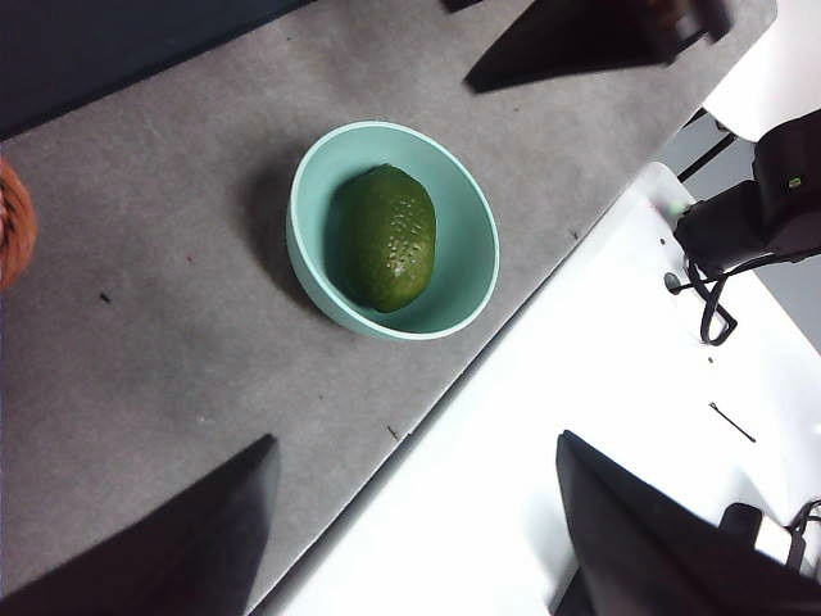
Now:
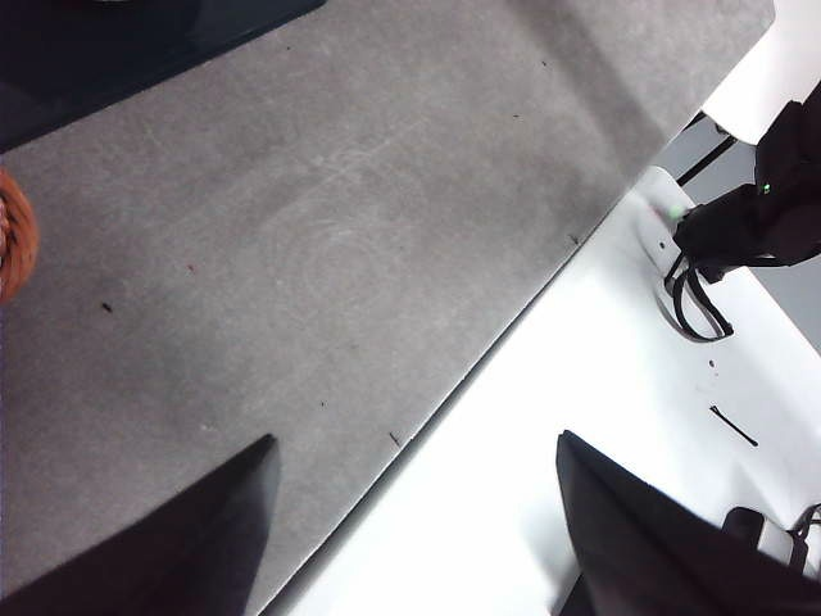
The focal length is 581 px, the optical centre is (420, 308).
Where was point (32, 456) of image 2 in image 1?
[30, 446]
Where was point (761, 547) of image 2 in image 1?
[758, 545]
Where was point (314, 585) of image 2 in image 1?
[312, 578]
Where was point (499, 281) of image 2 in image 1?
[499, 275]
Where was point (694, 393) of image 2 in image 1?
[694, 389]
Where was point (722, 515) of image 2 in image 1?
[721, 512]
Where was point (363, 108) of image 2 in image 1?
[364, 100]
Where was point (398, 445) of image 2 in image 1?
[396, 439]
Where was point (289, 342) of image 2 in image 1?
[288, 334]
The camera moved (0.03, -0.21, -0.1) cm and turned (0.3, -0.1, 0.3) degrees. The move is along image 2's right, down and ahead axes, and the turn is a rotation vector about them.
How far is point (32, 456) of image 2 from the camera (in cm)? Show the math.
In image 1: (30, 446)
Lens distortion: small
Corrected for the turn = (30, 446) rotated by (-0.3, 0.1, -0.3) degrees = (32, 451)
Parallax in y = 451 - 456 = -5 px, too small to triangulate
Depth ≈ 24.1 cm
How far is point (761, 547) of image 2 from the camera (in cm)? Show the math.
In image 1: (758, 545)
Lens distortion: small
Corrected for the turn = (758, 545) rotated by (-0.3, 0.1, -0.3) degrees = (761, 547)
Parallax in x = 761 - 761 = 0 px, too small to triangulate
Depth ≈ 36.4 cm
